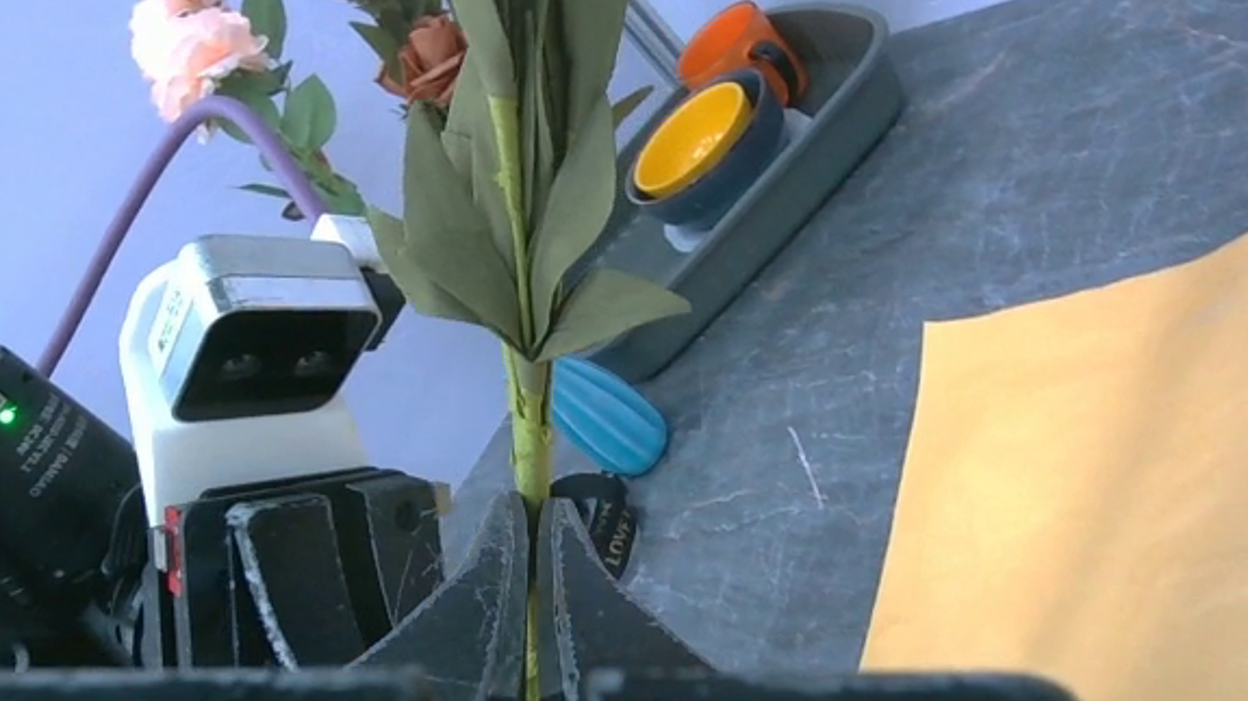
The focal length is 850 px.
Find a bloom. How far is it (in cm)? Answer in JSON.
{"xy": [435, 48], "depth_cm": 44.1}
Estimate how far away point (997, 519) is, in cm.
38.0
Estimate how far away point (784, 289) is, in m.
0.611
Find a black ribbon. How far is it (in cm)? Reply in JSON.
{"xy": [600, 493], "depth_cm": 59.8}
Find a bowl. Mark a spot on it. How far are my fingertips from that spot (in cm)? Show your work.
Where the fingertips would meet: pixel (538, 515), depth ≈ 14.9 cm
Bowl: pixel (695, 135), depth ≈ 68.8 cm
Ahead = object depth − fingertip depth = 68.8 − 14.9 = 53.9 cm
Right of the fingertips ≈ 12.1 cm
Down from the fingertips ≈ -23.3 cm
Distance = √(ahead² + right² + down²) = √(53.9² + 12.1² + (-23.3)²) = 60.0 cm
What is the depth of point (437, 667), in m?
0.078
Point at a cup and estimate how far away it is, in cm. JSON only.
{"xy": [739, 37], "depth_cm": 71.2}
